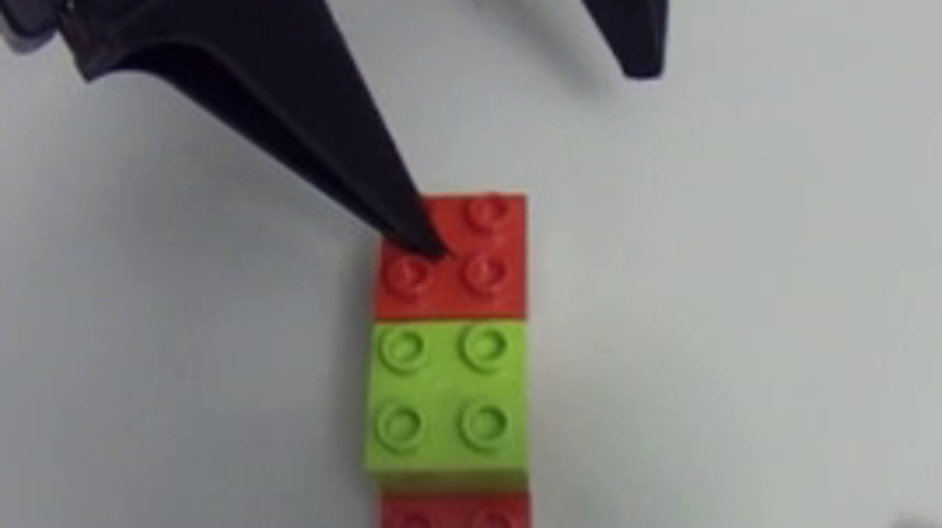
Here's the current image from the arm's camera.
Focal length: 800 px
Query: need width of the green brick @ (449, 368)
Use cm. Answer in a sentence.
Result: I'd put it at 3.0 cm.
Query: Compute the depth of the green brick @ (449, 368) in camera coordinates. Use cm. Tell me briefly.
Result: Roughly 15.2 cm from the viewpoint.
